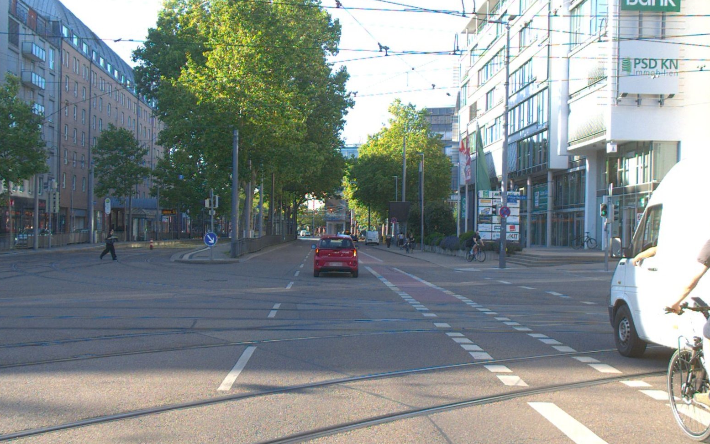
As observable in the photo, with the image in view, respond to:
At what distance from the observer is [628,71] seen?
4391 cm

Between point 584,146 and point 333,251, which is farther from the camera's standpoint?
point 584,146

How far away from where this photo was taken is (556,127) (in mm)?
58702

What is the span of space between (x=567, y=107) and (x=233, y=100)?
2524 cm

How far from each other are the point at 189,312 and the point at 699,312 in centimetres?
1053

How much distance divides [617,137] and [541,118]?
53.2 feet

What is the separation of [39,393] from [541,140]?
2235 inches

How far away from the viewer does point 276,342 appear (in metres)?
10.5

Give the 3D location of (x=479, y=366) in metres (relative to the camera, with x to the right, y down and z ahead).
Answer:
(1.52, 1.67, 8.98)

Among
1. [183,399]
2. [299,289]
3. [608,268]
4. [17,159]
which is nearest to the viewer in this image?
[183,399]

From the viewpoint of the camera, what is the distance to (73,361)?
8659mm

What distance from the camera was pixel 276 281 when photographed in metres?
24.1

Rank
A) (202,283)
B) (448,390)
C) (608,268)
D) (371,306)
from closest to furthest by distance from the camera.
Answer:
(448,390) → (371,306) → (202,283) → (608,268)

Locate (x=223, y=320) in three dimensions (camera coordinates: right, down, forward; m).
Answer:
(-2.36, 1.67, 13.11)

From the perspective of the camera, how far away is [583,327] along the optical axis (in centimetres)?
1329

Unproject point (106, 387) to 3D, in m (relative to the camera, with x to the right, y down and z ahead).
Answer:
(-2.48, 1.57, 7.26)

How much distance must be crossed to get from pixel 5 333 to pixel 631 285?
29.4 feet

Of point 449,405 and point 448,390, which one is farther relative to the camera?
point 448,390

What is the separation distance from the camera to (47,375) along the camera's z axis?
7792mm

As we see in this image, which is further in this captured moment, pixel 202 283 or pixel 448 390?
pixel 202 283

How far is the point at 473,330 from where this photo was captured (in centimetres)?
1239

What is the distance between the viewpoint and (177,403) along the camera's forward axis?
21.9 feet

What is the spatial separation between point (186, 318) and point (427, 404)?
7.29 m
